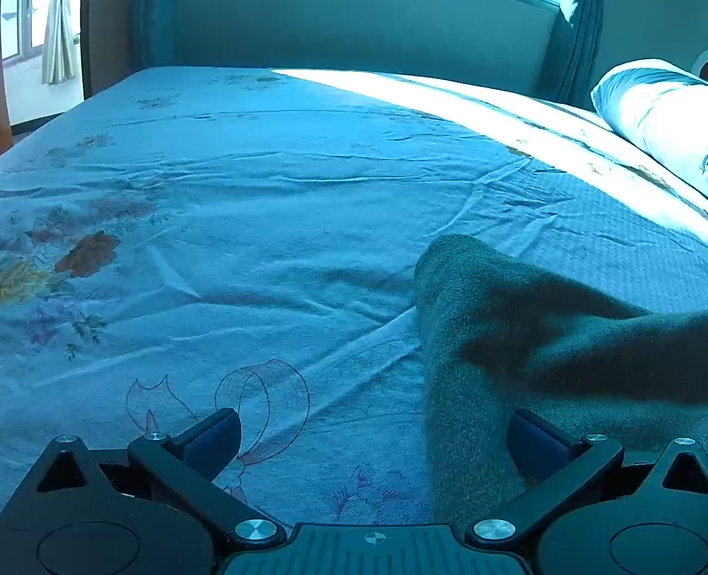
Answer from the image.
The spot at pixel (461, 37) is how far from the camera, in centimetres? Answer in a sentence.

The estimated depth of the spot at pixel (461, 37) from the camera is 137.2 cm.

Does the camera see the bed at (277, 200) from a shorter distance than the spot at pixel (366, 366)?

No

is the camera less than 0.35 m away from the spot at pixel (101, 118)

No

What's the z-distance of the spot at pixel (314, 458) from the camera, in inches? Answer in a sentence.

The z-distance from the camera to the spot at pixel (314, 458) is 6.3 in.

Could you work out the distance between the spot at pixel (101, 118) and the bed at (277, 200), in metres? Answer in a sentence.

The real-world distance between the spot at pixel (101, 118) and the bed at (277, 200) is approximately 0.509 m.

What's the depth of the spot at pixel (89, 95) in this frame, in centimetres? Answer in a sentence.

The spot at pixel (89, 95) has a depth from the camera of 136.5 cm.

